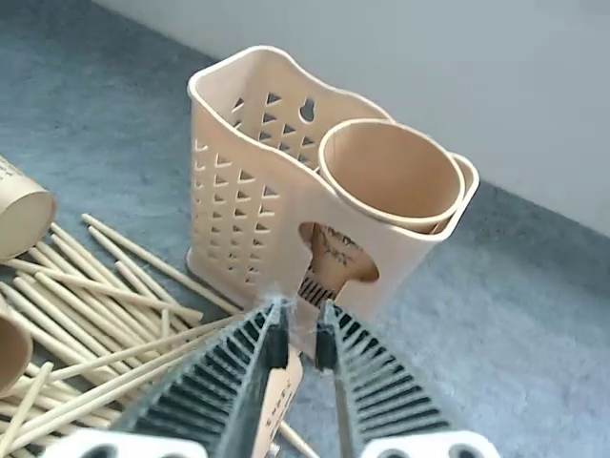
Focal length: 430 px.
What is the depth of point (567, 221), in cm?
49.5
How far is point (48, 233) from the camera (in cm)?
31.5
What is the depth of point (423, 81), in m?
0.451
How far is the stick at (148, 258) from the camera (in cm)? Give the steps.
Real span ≈ 13.8 cm
Edges: (84, 220), (237, 312)
Apparent span = √((237 - 84)² + (312 - 220)²) = 179 px
Distance from the camera = focal length × real span / apparent span = 430 × 13.8 / 179 = 33.2 cm
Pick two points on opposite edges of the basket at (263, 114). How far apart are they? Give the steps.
Real span ≈ 13.5 cm
Edges: (192, 139), (411, 270)
Apparent span = √((411 - 192)² + (270 - 139)²) = 255 px
